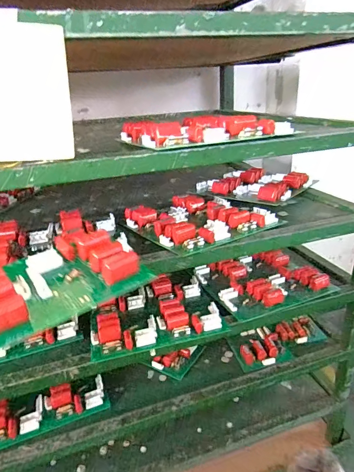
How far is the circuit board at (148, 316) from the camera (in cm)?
47.8
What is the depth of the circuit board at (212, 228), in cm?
47.5
